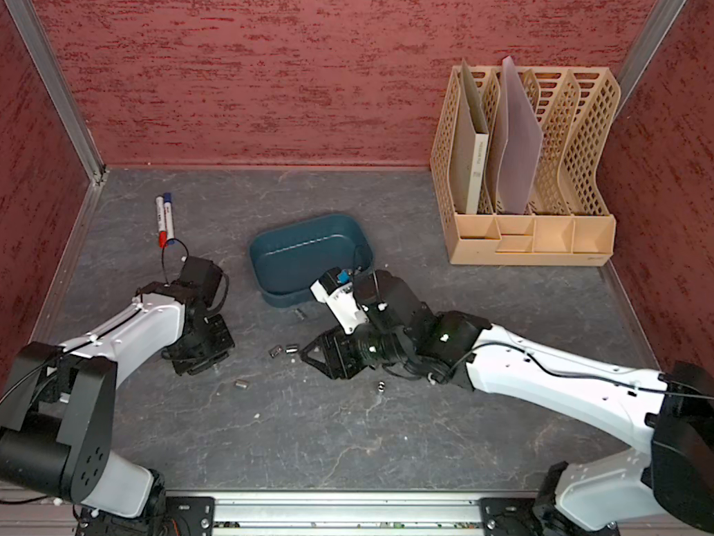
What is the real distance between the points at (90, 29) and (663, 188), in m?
1.155
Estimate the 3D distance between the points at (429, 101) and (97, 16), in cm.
70.3
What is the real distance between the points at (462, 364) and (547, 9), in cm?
73.7
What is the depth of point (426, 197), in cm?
118.5
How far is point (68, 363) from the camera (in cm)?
48.6
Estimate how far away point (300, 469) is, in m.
0.807
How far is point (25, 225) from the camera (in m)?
0.989
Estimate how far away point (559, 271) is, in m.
1.058
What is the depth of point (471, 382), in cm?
56.6
